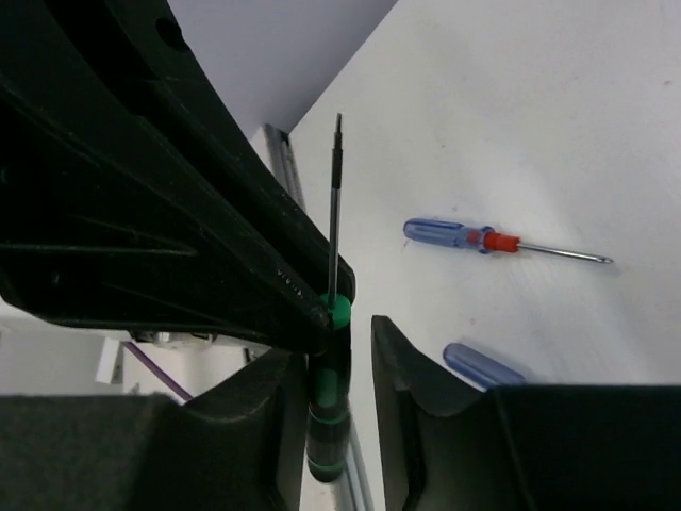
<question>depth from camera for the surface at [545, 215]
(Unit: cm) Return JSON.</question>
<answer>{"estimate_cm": 28.0}</answer>
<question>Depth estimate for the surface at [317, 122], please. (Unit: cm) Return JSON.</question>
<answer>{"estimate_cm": 51.8}</answer>
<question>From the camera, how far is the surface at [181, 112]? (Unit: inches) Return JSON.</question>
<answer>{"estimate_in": 3.5}</answer>
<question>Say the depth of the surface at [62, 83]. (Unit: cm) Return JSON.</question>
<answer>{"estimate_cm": 7.3}</answer>
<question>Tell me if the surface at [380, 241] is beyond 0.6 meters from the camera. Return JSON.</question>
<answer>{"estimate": false}</answer>
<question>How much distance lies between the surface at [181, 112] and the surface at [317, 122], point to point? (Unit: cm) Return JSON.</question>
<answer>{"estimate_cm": 44.9}</answer>
